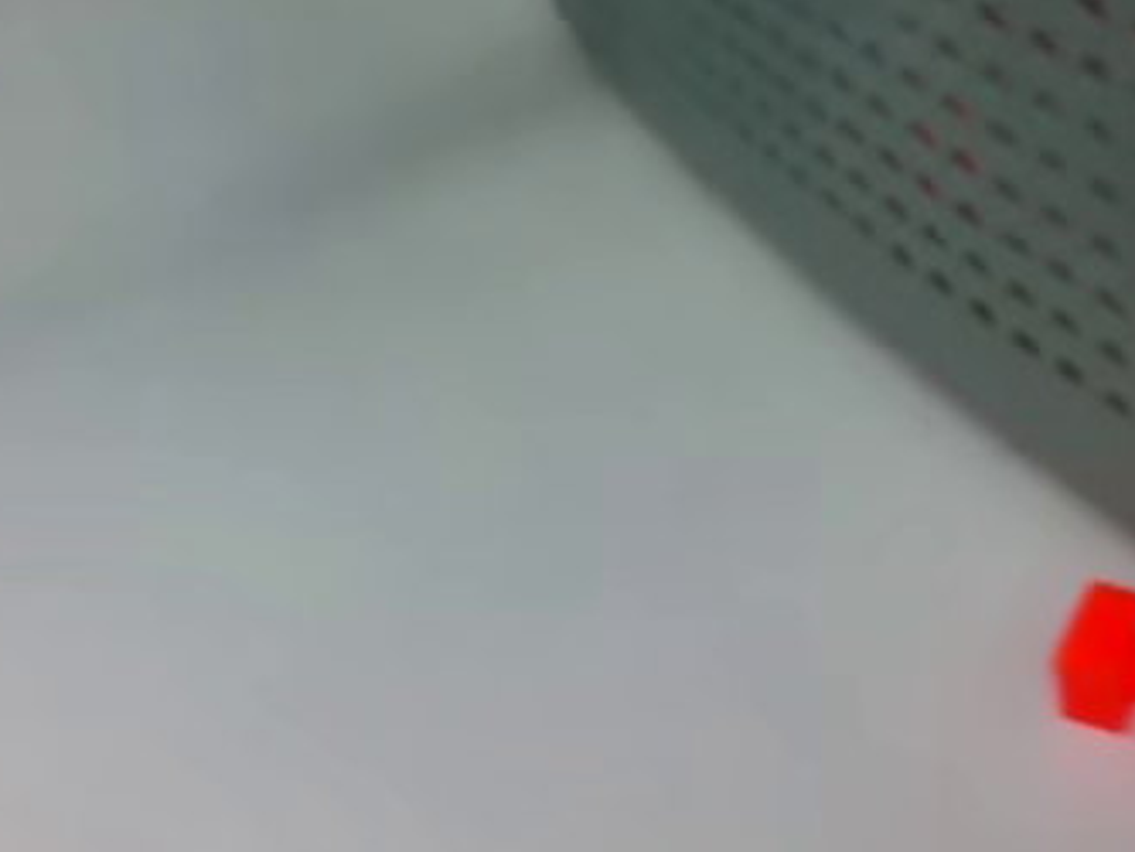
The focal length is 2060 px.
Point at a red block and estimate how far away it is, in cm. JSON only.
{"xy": [1112, 662], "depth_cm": 30.2}
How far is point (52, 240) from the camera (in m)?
0.492
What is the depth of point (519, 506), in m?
0.378
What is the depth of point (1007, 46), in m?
0.286
